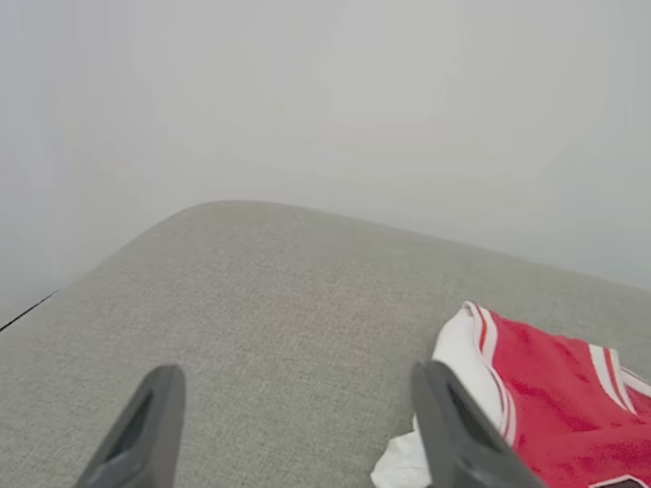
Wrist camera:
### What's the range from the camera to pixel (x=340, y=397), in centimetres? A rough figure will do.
The camera is 29 centimetres from pixel (x=340, y=397).

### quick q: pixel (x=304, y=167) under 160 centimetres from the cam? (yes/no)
yes

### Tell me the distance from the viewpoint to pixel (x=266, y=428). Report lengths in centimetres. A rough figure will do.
27 centimetres, roughly.

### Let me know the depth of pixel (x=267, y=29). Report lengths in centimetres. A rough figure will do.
59 centimetres from the camera.

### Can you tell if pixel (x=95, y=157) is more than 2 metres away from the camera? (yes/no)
no

